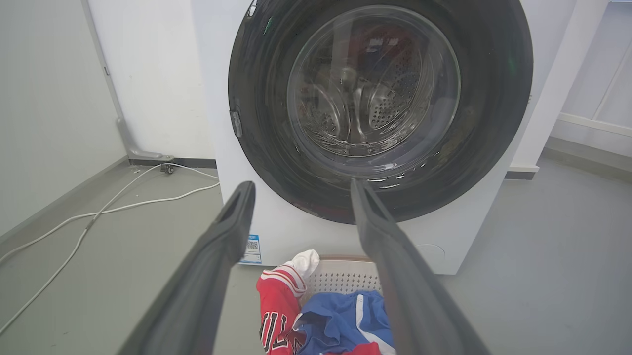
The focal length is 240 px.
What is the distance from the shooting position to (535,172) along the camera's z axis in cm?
114.6

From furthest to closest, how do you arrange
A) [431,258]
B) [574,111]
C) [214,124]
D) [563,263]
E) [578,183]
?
1. [574,111]
2. [578,183]
3. [563,263]
4. [431,258]
5. [214,124]

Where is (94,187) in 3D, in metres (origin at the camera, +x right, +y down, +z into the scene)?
(-0.932, 0.073, 1.005)

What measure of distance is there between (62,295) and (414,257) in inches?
36.73

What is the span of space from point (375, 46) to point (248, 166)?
33.4cm

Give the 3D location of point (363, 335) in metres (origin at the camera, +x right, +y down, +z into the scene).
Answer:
(0.098, 0.325, 0.469)

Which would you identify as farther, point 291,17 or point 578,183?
point 578,183

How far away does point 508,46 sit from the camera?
0.34m

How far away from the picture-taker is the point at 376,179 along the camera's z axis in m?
0.50

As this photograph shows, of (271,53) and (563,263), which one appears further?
(563,263)

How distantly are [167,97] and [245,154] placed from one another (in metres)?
0.82

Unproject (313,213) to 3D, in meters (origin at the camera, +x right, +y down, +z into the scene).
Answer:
(-0.001, 0.092, 0.517)

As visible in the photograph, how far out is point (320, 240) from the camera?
605mm

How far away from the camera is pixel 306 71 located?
1.434ft

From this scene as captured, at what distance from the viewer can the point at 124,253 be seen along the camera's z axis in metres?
0.74

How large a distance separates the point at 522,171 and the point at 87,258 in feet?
5.84

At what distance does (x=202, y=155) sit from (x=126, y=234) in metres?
0.48

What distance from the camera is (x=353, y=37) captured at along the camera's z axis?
0.41 m

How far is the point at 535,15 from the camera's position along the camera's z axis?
1.157 ft

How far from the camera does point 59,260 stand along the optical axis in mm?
703

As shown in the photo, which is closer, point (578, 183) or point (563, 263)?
point (563, 263)

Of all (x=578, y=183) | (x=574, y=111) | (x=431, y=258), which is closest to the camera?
(x=431, y=258)

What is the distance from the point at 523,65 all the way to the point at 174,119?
3.954 ft
